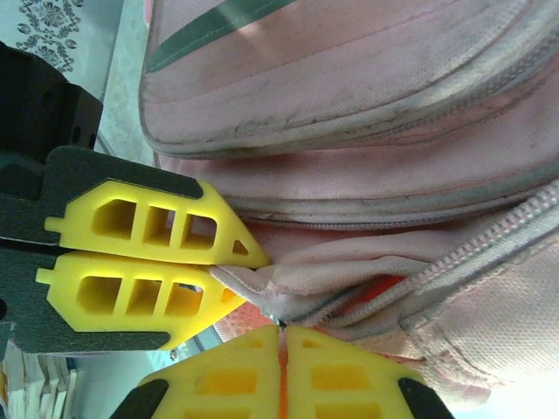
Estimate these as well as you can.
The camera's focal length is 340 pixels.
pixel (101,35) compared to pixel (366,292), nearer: Pixel (366,292)
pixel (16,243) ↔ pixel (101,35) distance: 22.1 inches
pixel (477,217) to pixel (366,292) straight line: 1.3 inches
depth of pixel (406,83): 3.4 inches
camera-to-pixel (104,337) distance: 3.7 inches
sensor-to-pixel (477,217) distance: 3.4 inches
